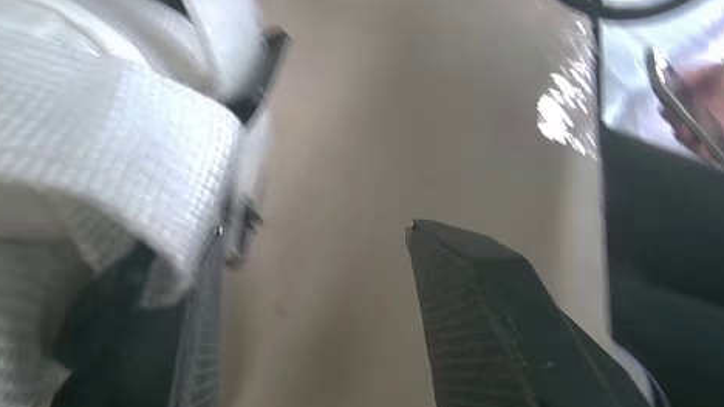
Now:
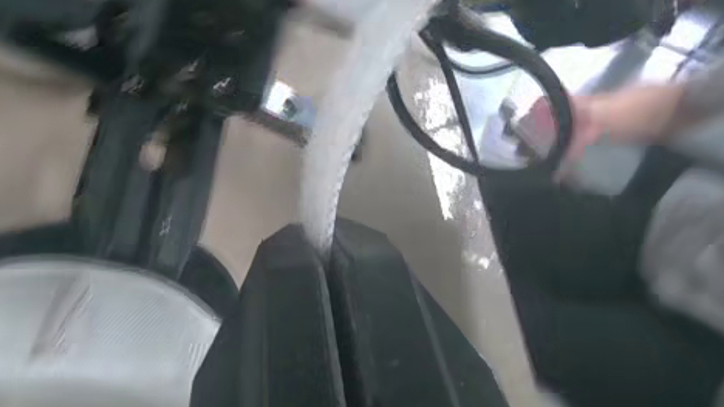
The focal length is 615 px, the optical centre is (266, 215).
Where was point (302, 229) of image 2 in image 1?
moved
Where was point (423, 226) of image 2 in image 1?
[524, 103]
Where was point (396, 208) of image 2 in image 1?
[496, 77]
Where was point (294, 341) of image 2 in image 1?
on the gripper
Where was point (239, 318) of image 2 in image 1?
on the gripper
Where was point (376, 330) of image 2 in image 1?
on the gripper
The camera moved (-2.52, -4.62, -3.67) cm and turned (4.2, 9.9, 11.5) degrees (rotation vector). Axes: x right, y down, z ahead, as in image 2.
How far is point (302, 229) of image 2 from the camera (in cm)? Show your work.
In image 1: it moved, so can't triangulate
Estimated depth ≈ 8.1 cm
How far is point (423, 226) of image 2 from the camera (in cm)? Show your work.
In image 1: (524, 103)
Lens distortion: small
Corrected for the turn = (524, 103) rotated by (-4.2, -9.9, -11.5) degrees = (384, 118)
Disparity in y = 118 − 226 = -108 px
Pixels from centre = 118 − 215 = -97 px
Depth = (focal length × move down − pixels from centre × move ahead) ÷ disparity = (615 × (-4.62) − (-97) × (-3.67)) ÷ (-108) = (-2841.3 − 355.99) ÷ (-108) = -3197.29 ÷ (-108) = 29.6 cm
